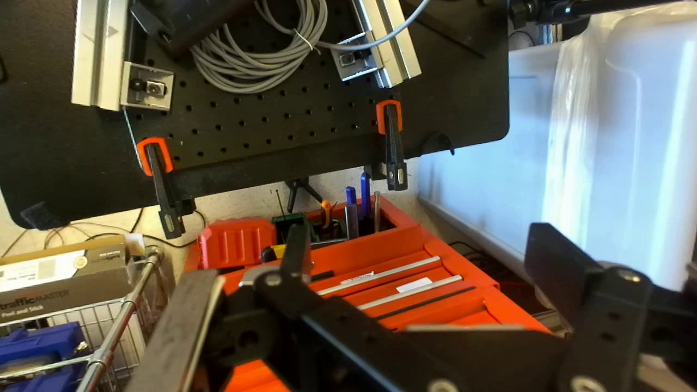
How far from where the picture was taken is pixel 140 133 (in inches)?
16.19

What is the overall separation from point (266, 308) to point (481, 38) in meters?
0.48

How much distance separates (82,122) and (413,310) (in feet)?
1.82

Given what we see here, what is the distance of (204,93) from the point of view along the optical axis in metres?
0.41

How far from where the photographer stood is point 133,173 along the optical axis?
0.43m

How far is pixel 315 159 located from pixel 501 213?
22.02 inches

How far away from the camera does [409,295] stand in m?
0.74

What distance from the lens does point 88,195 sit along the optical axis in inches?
16.87

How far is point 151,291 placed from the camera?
1012 mm

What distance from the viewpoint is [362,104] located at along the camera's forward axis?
46.2 cm

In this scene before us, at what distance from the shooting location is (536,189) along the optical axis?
759 mm

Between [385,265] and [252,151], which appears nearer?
[252,151]

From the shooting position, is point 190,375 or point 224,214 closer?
point 190,375

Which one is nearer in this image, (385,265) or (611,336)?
(611,336)

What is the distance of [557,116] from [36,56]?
2.304 feet

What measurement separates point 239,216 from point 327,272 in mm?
446

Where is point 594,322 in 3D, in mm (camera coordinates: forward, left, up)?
(89, -55, -28)

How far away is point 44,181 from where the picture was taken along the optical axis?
41.0 centimetres

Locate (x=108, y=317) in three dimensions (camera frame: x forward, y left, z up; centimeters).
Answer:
(96.3, 58.2, -28.7)

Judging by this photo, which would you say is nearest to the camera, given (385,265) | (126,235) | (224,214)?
(385,265)

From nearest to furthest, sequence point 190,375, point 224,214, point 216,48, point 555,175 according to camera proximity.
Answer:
point 190,375 < point 216,48 < point 555,175 < point 224,214

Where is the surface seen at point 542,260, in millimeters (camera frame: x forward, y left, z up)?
(150, -72, -23)

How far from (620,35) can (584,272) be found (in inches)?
22.42
